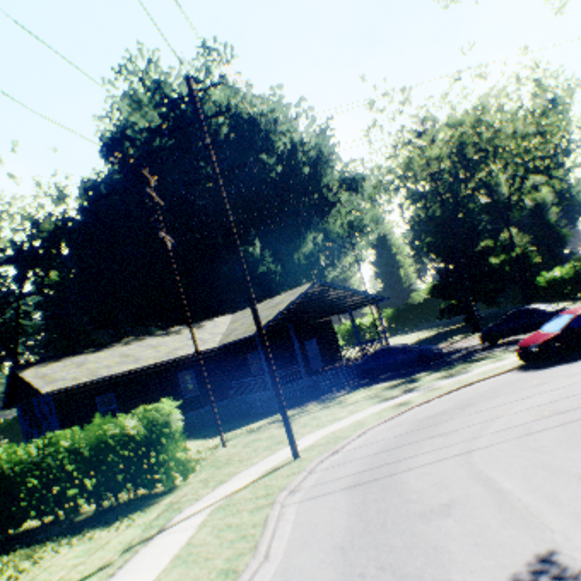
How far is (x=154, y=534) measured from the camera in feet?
40.7

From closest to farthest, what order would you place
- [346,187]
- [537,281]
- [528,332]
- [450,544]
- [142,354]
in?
[450,544] → [528,332] → [142,354] → [537,281] → [346,187]

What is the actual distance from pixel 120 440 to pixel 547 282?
163 ft

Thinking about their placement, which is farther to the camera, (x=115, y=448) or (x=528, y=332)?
(x=528, y=332)

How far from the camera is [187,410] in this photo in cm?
3281

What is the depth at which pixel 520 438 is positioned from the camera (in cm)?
1176

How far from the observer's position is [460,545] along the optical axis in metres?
7.51

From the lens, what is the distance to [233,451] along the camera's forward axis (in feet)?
66.7

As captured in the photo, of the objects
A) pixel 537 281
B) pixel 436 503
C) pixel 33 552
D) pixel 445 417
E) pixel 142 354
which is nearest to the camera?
pixel 436 503

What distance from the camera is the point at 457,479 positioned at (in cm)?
1034

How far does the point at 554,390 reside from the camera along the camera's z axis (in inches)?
606

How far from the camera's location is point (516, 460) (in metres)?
10.4

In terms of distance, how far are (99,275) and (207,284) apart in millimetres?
8638

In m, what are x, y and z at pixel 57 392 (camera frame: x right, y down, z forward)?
(-12.26, 5.49, 29.02)

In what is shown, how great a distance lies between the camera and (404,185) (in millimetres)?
48398

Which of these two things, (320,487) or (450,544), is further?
(320,487)

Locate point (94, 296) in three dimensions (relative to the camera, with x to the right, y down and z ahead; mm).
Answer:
(-15513, 679, 44266)

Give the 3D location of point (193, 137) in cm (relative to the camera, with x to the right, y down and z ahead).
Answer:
(-876, -1377, 5167)

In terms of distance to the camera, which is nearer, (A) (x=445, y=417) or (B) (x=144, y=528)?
(B) (x=144, y=528)

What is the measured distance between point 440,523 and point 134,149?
49.9m

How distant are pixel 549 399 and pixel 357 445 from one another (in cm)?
550

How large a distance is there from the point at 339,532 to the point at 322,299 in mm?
25292

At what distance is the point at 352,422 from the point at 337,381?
13688 millimetres
